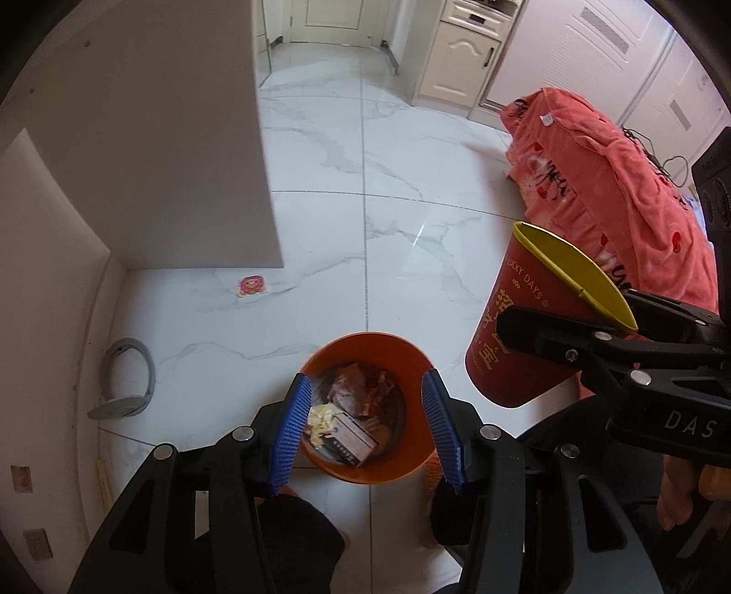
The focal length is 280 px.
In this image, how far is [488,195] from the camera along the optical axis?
0.96 m

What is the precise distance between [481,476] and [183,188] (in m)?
0.59

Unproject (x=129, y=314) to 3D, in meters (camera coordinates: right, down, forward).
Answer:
(-0.672, -0.001, 0.602)

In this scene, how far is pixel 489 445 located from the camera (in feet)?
0.23

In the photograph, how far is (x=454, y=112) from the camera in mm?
1207

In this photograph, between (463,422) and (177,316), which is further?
(177,316)

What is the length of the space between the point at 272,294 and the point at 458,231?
1.975ft

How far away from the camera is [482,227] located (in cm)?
87.9

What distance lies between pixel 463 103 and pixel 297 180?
3.540 ft

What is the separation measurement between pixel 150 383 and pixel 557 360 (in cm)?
78.0

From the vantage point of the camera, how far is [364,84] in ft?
4.11

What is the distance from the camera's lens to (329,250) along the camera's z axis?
0.76 m

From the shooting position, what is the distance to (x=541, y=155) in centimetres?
72.5

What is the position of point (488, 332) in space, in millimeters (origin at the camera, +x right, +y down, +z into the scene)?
(63, 9, 132)

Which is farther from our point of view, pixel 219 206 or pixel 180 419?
pixel 180 419

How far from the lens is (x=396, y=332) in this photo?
69.0 cm

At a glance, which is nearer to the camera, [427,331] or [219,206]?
[219,206]
